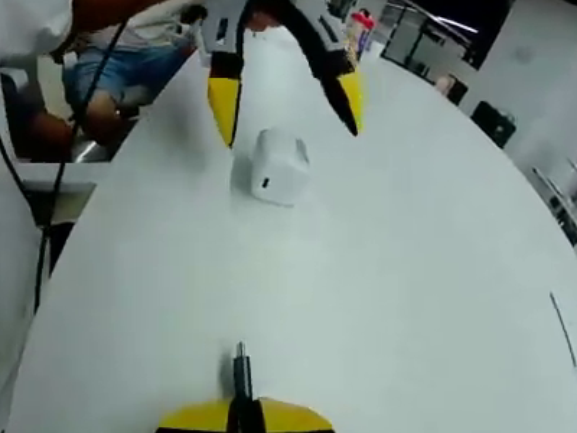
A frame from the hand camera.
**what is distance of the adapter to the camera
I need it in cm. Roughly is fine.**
20

